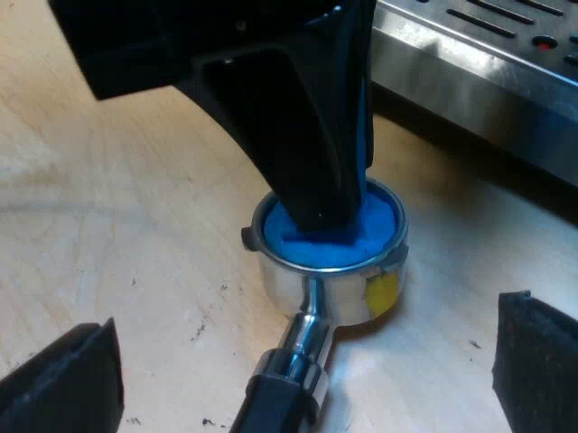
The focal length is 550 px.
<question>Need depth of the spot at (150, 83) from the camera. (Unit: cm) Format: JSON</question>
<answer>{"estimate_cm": 11.4}</answer>
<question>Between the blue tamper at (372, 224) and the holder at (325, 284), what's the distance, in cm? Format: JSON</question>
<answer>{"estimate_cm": 3.0}</answer>
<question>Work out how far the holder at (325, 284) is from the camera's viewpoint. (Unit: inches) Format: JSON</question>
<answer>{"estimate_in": 7.6}</answer>
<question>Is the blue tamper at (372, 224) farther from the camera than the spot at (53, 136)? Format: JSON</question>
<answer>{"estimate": false}</answer>
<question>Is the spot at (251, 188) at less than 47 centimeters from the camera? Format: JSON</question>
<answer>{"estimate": true}</answer>
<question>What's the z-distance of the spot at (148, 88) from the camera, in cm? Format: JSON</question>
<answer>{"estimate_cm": 11.5}</answer>
